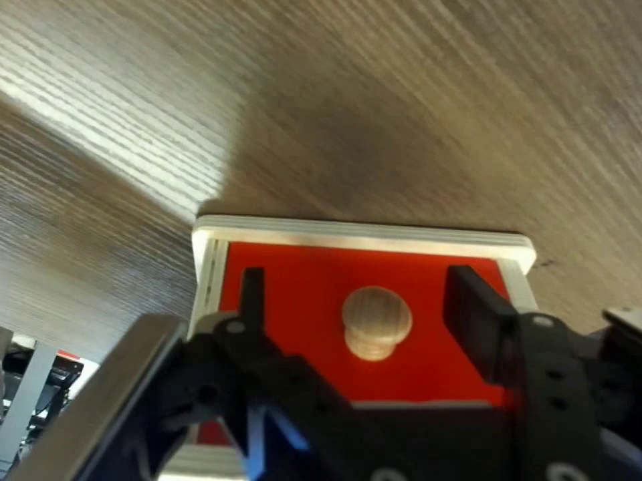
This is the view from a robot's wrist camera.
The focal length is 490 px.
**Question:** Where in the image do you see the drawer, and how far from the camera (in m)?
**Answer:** (318, 300), 0.200 m

